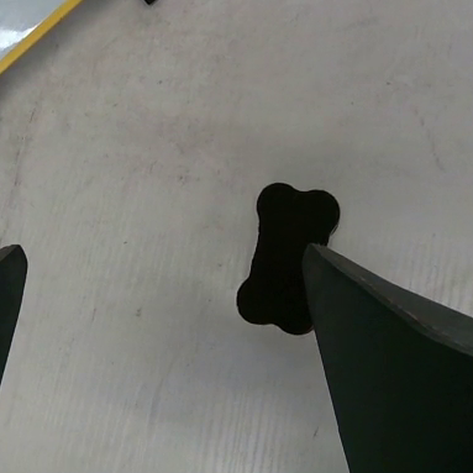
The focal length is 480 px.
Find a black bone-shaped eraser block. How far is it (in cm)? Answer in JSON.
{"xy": [290, 257], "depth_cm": 24.4}
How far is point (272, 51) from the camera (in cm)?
28.4
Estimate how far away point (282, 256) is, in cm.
24.6
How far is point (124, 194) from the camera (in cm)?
29.4
